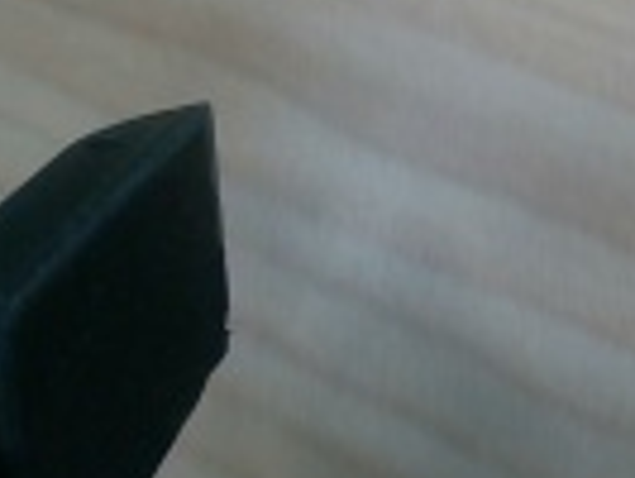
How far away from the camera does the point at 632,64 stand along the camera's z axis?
135mm

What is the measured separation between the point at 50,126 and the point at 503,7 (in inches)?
2.42

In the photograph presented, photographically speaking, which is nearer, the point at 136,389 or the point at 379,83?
the point at 136,389

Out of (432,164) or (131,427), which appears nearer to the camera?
(131,427)

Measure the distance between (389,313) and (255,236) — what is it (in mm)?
19

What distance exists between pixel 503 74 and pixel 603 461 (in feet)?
0.17

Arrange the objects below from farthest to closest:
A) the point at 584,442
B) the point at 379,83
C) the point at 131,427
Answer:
the point at 379,83
the point at 584,442
the point at 131,427

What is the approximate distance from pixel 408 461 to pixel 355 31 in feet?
0.19

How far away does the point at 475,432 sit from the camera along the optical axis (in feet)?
0.38

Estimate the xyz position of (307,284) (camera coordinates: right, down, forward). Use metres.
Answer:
(-0.001, 0.005, 0.127)

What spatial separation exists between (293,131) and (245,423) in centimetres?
3.7

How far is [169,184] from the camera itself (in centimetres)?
8.7

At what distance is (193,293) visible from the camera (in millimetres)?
92

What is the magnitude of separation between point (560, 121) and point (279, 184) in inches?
1.45

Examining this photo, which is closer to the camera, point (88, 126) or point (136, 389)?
point (136, 389)

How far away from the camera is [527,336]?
121 millimetres

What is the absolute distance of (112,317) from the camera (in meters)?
0.08

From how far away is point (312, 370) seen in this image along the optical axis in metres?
0.12

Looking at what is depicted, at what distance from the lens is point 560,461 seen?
114 millimetres

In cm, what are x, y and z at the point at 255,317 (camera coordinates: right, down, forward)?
(-0.6, 0.9, 12.6)

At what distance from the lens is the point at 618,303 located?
12.1 cm

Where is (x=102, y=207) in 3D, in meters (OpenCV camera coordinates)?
(-0.015, -0.002, 0.079)

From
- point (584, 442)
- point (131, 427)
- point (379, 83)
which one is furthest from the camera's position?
point (379, 83)
